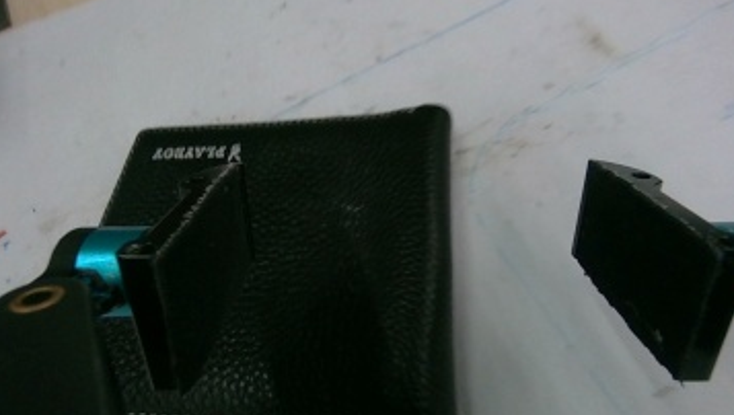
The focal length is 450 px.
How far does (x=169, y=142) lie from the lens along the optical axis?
158 millimetres

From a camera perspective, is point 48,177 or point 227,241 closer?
point 227,241

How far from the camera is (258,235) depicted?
0.132 meters

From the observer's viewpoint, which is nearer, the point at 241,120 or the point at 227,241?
the point at 227,241

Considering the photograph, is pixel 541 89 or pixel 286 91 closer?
pixel 541 89

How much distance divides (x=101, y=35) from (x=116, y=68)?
3.0cm

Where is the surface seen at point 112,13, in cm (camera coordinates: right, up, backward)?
(-12.9, 9.9, -22.9)

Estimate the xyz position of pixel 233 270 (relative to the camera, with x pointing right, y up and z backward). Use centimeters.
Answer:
(-2.9, -1.4, -9.8)

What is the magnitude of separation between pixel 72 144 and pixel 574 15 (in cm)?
21.0

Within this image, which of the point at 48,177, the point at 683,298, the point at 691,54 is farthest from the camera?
the point at 48,177

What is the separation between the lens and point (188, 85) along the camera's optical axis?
193mm

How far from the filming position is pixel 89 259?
0.080 metres

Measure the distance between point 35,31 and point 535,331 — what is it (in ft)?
0.893

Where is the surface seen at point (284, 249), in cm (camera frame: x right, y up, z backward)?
(-2.3, -1.2, -12.8)

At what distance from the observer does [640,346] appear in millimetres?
113

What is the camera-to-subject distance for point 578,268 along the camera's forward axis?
0.412 ft

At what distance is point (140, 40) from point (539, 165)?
0.190 metres

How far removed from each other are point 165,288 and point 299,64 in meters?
0.136

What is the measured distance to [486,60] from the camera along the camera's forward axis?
0.171 m

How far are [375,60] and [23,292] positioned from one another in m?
0.145

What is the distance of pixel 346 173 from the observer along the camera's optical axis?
0.137m

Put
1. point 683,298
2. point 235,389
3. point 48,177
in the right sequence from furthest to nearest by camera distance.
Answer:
1. point 48,177
2. point 235,389
3. point 683,298

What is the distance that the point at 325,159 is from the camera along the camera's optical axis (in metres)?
0.141
